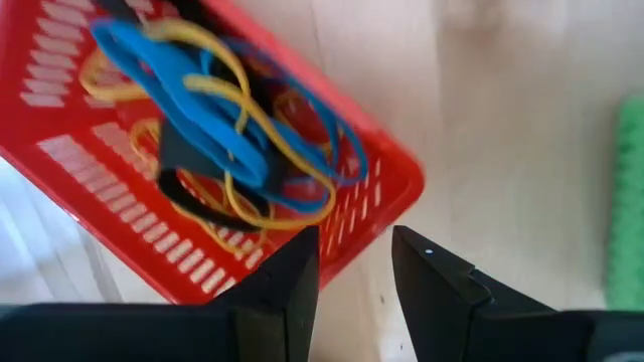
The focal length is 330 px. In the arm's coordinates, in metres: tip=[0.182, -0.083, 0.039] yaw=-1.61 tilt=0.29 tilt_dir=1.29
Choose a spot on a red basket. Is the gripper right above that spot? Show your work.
Red basket: at (382, 191)
Spot straight below the gripper: (354, 240)
Error right in the image ≈ 0.007 m
Error up in the image ≈ 0.015 m
Image right, in the arm's axes = (cos(yaw), sin(yaw)) = (cos(-1.61), sin(-1.61)) = (-0.039, -0.999)
Image up, in the arm's axes = (-sin(yaw), cos(yaw)) = (0.999, -0.039)
Move = error right * image right + error up * image up = 0.007 * (-0.039, -0.999) + 0.015 * (0.999, -0.039) = (0.015, -0.008) m
Goal = tip + move = (0.182, -0.083) + (0.015, -0.008) = (0.197, -0.091) m
Length of the move = sqrt(0.015^2 + (-0.008)^2) = 0.017 m
Lined up (within 0.02 m)? 0.017 < 0.02, so yes
